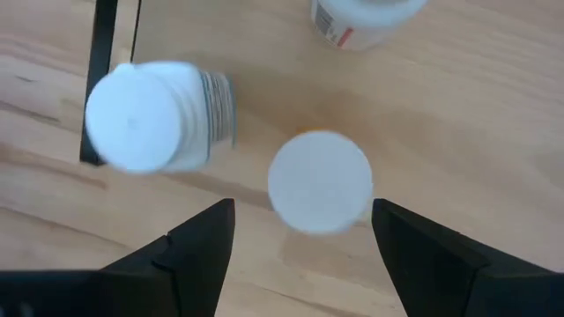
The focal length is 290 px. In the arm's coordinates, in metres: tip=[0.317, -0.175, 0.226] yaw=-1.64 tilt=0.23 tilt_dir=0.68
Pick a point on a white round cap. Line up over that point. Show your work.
White round cap: at (320, 172)
Going straight down, the gripper lands at: (309, 197)
Gap right in the picture ≈ 0.004 m
Gap up in the picture ≈ 0.010 m
Picture right, in the arm's axes = (cos(yaw), sin(yaw)) = (cos(-1.64), sin(-1.64)) = (-0.069, -0.998)
Picture up, in the arm's axes = (-sin(yaw), cos(yaw)) = (0.998, -0.069)
Move = gap right · picture right + gap up · picture up = 0.004 · (-0.069, -0.998) + 0.010 · (0.998, -0.069) = (0.010, -0.005) m
Target = tip + move = (0.317, -0.175) + (0.010, -0.005) = (0.327, -0.180) m
Distance to move = √(0.010² + (-0.005)²) = 0.011 m
Lined up before moving (within 0.02 m)? 0.011 < 0.02, so yes
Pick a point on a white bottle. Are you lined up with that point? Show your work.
White bottle: at (159, 118)
Going straight down, the gripper lands at: (309, 197)
Gap right in the picture ≈ -0.055 m
Gap up in the picture ≈ 0.034 m
Picture right, in the arm's axes = (cos(yaw), sin(yaw)) = (cos(-1.64), sin(-1.64)) = (-0.069, -0.998)
Picture up, in the arm's axes = (-sin(yaw), cos(yaw)) = (0.998, -0.069)
Move = gap right · picture right + gap up · picture up = -0.055 · (-0.069, -0.998) + 0.034 · (0.998, -0.069) = (0.038, 0.053) m
Target = tip + move = (0.317, -0.175) + (0.038, 0.053) = (0.355, -0.122) m
Distance to move = √(0.038² + 0.053²) = 0.065 m
Lined up (within 0.02 m)? 0.065 ≥ 0.02, so no
